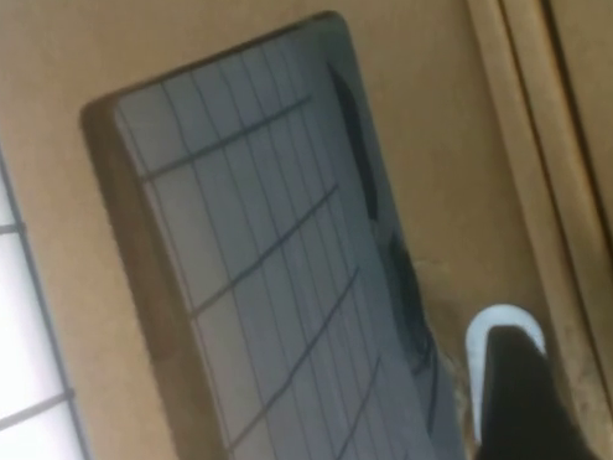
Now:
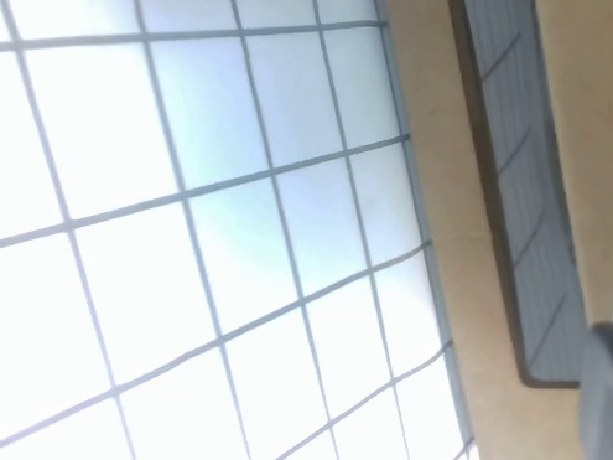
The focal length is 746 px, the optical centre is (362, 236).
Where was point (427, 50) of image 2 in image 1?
[79, 266]
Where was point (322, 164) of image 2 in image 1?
out of view
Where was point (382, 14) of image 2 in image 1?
[25, 211]
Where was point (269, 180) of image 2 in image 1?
out of view
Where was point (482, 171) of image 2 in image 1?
[179, 447]
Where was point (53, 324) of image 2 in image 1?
out of view
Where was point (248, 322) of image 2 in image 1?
out of view
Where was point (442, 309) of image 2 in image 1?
out of view
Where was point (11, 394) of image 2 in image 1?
out of view
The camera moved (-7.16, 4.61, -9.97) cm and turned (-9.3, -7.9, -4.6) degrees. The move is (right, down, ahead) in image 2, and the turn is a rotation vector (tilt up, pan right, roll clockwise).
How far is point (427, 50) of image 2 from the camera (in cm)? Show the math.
In image 1: (79, 266)
Lens distortion: small
With the camera's turn undone = (79, 266) rotated by (9.3, 7.9, 4.6) degrees = (193, 128)
Shift in x = 193 - 427 = -234 px
Pixels from centre = 193 - 362 = -169 px
Depth = (focal length * move right - pixels from centre * move ahead) / shift = (746 * (-7.16) - (-169) * (-9.97)) / (-234) = (-5341.36 - 1684.93) / (-234) = -7026.29 / (-234) = 30.0 cm
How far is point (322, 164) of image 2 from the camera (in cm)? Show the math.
In image 1: out of view, so can't triangulate
Depth by eye ~ 29.0 cm
